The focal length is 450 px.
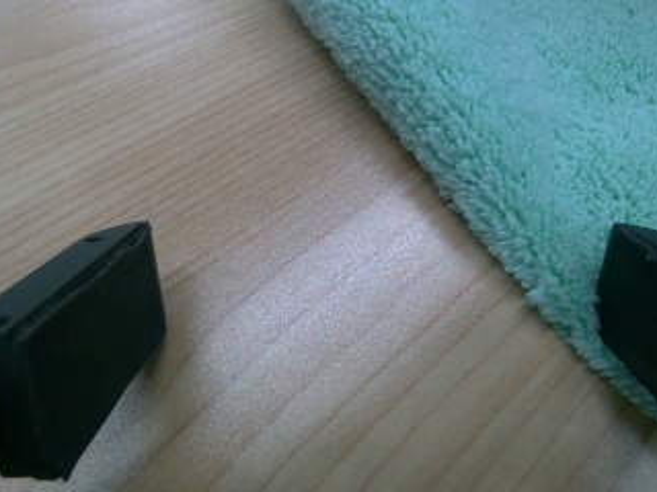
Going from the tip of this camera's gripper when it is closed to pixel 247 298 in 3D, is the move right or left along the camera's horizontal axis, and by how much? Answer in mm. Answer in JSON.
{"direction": "left", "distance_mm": 27}

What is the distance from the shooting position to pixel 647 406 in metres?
0.084

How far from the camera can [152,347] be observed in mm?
88

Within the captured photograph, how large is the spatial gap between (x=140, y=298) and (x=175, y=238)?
0.030 metres

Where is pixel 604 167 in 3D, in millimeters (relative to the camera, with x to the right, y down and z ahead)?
(62, -18, 97)

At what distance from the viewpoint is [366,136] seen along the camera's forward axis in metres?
0.115

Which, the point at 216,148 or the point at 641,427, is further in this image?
the point at 216,148

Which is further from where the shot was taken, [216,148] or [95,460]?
[216,148]

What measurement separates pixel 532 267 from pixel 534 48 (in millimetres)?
62

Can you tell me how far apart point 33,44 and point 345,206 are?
0.103m

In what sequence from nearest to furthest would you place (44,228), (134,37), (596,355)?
1. (596,355)
2. (44,228)
3. (134,37)

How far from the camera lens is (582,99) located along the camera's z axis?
0.105m

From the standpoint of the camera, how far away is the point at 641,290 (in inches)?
2.93

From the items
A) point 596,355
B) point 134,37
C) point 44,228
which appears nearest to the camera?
point 596,355

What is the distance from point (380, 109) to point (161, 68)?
0.213 ft

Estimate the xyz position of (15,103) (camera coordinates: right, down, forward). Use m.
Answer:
(-0.083, -0.038, 0.122)

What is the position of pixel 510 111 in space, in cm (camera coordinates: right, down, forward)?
(4.1, -3.0, 9.8)

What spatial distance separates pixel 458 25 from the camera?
0.345 feet

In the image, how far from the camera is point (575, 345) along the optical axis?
86 millimetres

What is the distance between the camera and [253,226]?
0.347ft

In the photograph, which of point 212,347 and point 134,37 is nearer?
point 212,347

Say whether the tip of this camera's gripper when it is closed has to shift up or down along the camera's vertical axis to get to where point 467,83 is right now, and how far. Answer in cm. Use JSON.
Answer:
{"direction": "up", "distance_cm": 3.2}

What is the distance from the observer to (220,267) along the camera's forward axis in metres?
0.102

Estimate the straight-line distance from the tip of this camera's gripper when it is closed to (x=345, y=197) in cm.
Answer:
0.9

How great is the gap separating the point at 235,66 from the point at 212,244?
0.054 metres

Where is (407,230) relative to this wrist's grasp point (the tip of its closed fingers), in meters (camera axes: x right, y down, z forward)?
(0.009, 0.001, -0.003)
